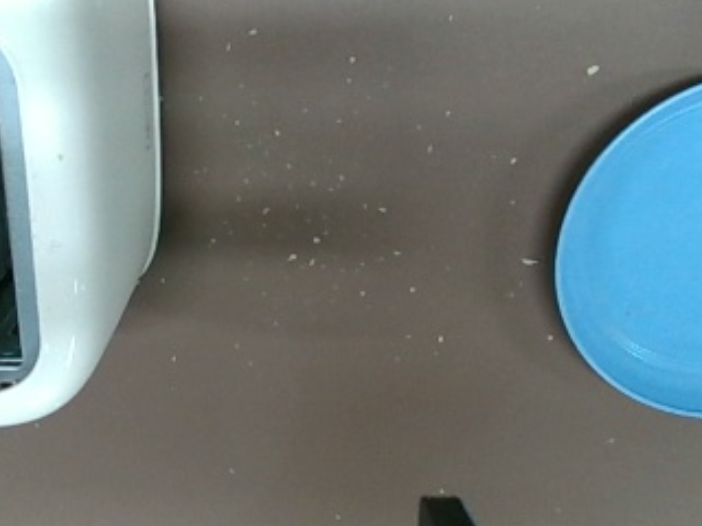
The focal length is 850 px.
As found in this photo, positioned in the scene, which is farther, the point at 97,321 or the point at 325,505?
the point at 325,505

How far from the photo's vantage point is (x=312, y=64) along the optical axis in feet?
1.470

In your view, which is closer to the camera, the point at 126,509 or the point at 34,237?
the point at 34,237

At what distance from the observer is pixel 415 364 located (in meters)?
0.525

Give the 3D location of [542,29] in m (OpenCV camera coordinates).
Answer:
(0.098, -0.121, 0.449)

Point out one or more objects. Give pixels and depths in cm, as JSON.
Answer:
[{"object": "white toaster", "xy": [64, 95], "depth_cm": 28.9}]

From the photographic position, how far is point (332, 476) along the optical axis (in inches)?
21.82

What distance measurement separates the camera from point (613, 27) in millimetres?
451

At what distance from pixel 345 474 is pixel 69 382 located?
0.853ft

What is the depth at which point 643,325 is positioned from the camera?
20.19 inches

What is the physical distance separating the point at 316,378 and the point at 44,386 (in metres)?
0.221

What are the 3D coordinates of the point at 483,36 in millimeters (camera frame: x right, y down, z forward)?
(68, -119, 448)

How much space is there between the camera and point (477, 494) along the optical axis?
0.564 meters

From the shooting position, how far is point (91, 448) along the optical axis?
53.8cm

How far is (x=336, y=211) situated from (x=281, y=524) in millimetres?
220

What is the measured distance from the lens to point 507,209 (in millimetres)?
488

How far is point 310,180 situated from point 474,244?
0.328 ft

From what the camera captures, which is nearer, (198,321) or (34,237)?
(34,237)
